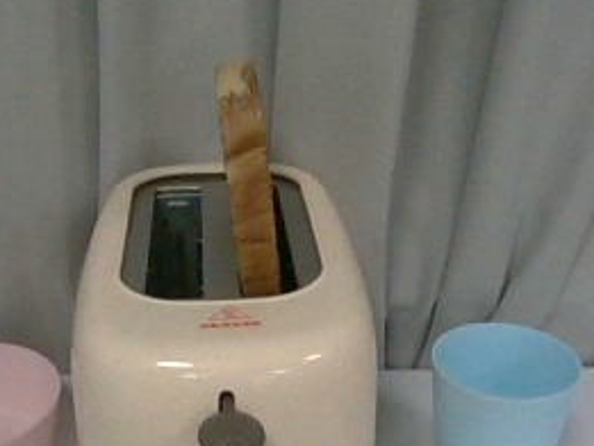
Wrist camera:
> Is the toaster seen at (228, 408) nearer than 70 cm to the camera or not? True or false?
true
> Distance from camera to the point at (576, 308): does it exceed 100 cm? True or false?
false
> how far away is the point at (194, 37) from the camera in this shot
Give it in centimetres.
51.0 cm
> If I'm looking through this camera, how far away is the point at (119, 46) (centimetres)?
50.0 cm
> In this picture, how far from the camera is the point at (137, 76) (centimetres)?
51.2 cm
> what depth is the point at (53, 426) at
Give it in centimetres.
50.8 cm
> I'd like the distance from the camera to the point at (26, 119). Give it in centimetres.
51.0 cm
